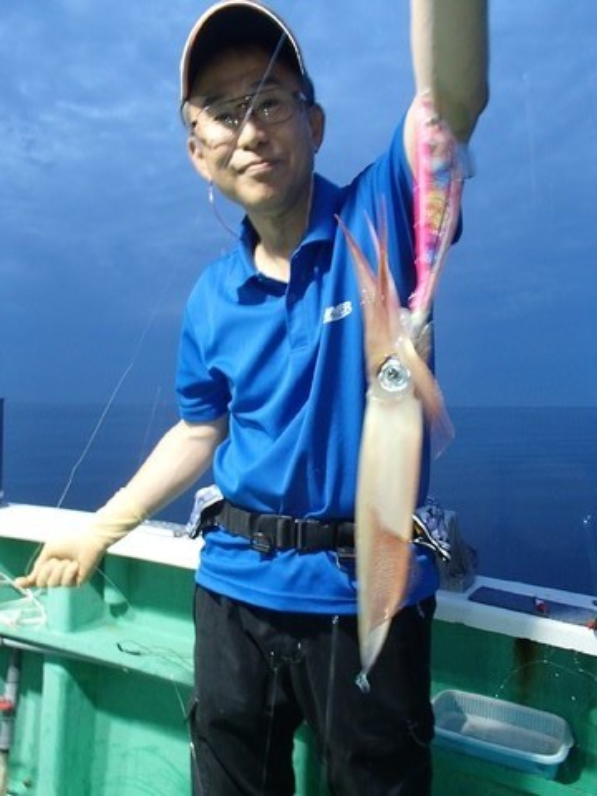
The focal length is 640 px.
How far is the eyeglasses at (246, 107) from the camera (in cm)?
88.0
